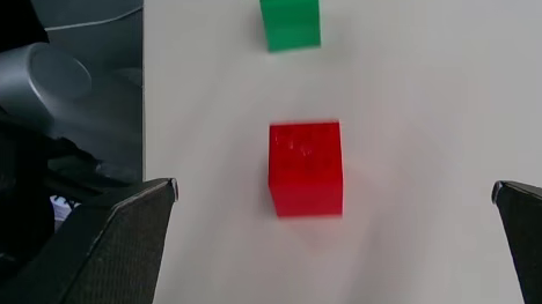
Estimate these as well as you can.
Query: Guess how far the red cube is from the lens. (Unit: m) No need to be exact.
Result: That's 0.19 m.
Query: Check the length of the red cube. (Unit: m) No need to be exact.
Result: Roughly 0.04 m.
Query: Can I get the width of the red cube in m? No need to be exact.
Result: 0.03 m, roughly.
